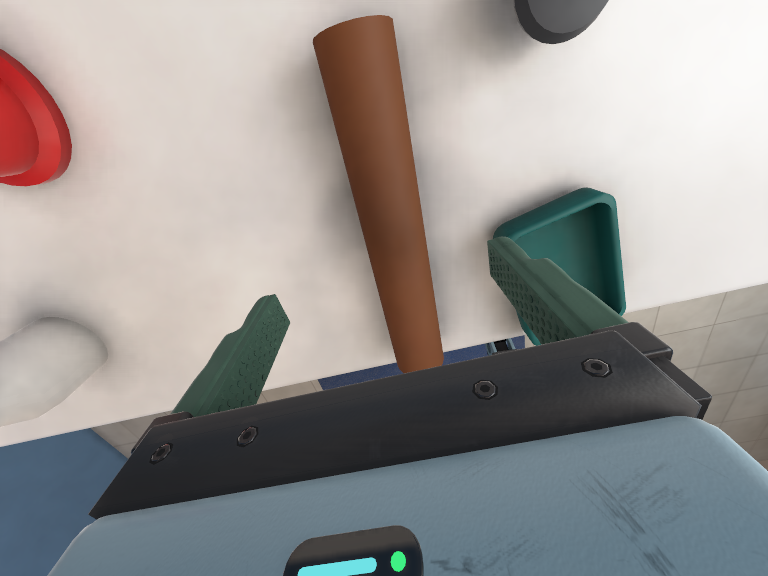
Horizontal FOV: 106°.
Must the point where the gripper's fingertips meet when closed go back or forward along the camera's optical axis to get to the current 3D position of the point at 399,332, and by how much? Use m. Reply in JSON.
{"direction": "forward", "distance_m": 0.081}

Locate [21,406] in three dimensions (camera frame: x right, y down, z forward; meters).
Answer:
(-0.278, 0.091, 0.224)

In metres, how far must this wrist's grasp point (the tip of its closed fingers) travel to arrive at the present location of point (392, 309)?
0.074

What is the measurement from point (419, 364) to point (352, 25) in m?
0.223

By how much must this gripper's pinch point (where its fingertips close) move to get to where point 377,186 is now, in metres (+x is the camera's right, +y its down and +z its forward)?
(-0.003, -0.059, 0.022)

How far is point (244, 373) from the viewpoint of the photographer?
112 mm

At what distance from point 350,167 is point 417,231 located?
0.058 metres

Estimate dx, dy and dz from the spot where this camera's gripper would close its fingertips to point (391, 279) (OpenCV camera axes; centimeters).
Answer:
(0.6, -0.4, 5.5)

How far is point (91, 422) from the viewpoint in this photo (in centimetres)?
33.8

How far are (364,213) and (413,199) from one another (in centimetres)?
3.3

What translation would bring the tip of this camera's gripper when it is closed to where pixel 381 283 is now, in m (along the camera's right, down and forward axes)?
(-0.001, -0.001, 0.063)

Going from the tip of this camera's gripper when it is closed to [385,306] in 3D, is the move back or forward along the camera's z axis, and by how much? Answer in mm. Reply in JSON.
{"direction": "forward", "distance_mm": 76}

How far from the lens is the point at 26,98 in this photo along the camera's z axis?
0.174 metres

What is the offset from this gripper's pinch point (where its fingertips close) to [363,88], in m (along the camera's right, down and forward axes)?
(-0.009, -0.100, -0.003)

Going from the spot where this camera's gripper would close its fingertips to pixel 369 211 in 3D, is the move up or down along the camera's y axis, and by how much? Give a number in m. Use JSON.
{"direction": "up", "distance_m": 0.046}

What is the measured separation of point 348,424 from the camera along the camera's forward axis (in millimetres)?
58

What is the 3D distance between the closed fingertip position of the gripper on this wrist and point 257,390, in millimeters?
75

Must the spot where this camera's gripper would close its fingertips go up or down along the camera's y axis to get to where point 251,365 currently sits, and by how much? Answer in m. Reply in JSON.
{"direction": "down", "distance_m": 0.034}

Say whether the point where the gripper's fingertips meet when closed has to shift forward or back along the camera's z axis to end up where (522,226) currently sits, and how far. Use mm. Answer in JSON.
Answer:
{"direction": "forward", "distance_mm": 57}

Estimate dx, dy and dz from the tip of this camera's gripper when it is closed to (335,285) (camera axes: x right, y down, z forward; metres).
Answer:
(-0.042, 0.000, 0.104)
